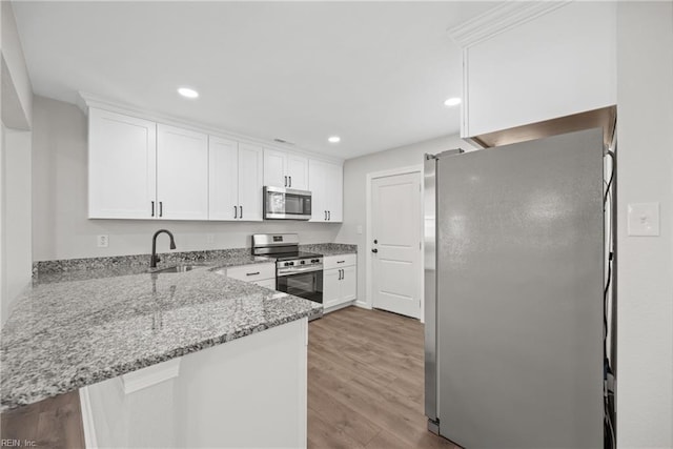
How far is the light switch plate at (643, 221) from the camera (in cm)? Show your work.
Endpoints: (643, 202), (643, 236)
Physical span ≈ 13.0 cm
Span in pixels = 236 - 202 = 34 px
Focal length ≈ 280 px
Depth = focal length * physical span / span in pixels = 280 * 13.0 / 34 = 107.1 cm
